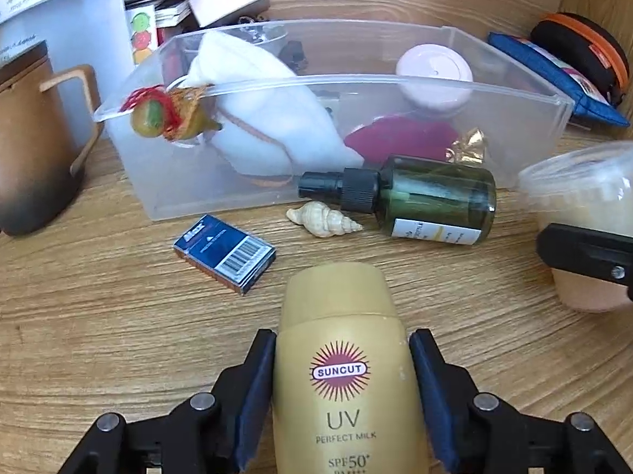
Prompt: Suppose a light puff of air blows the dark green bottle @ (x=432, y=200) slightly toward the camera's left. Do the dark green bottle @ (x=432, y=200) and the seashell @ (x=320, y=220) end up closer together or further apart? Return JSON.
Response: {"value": "closer together"}

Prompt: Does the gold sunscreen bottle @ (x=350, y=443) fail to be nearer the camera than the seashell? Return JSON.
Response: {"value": "no"}

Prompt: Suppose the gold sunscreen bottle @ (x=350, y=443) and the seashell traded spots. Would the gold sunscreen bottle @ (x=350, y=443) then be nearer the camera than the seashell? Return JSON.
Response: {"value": "no"}

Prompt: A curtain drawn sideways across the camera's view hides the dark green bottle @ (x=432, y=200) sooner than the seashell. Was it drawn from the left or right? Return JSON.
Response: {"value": "right"}

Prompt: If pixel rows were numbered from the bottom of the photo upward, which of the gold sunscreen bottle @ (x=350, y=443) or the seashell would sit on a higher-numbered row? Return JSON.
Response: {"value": "the seashell"}

